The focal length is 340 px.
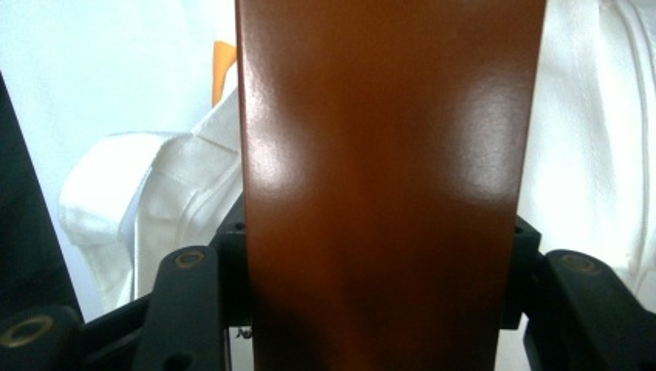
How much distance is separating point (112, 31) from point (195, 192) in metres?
0.159

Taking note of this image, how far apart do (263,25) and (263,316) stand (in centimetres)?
6.1

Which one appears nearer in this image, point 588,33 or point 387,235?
point 387,235

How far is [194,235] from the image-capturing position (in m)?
0.177

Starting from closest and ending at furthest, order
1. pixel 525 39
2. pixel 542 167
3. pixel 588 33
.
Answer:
pixel 525 39 < pixel 588 33 < pixel 542 167

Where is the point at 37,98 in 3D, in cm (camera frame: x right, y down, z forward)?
(-20.1, -6.2, 23.2)

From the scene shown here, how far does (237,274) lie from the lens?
3.13 inches

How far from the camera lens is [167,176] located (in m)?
0.144

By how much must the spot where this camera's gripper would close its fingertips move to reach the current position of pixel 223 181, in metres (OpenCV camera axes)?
(-0.059, -0.011, 0.052)

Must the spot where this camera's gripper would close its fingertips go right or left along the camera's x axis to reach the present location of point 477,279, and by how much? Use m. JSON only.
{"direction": "right", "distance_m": 0.023}

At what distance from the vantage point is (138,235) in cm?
14.0

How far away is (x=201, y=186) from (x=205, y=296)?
105mm

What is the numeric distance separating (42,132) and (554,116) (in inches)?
13.13

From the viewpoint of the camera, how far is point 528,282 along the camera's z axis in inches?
3.01

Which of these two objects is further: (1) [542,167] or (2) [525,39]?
(1) [542,167]

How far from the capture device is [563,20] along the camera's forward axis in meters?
0.173

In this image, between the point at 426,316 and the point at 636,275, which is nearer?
the point at 426,316

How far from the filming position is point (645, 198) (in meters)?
0.174

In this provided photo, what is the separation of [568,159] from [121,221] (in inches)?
9.11

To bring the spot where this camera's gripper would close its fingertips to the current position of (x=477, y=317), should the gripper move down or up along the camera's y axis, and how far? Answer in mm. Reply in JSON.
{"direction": "down", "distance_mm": 21}

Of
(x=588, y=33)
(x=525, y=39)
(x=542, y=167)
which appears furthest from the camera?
(x=542, y=167)

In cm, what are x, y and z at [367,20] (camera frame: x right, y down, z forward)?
(0.7, -3.0, 6.1)

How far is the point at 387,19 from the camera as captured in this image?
0.199 feet

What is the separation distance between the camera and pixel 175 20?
23.3 centimetres

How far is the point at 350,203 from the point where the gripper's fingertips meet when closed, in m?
0.044

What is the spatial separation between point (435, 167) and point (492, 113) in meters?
0.015

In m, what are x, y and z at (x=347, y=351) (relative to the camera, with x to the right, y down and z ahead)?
(0.005, 0.038, 0.077)
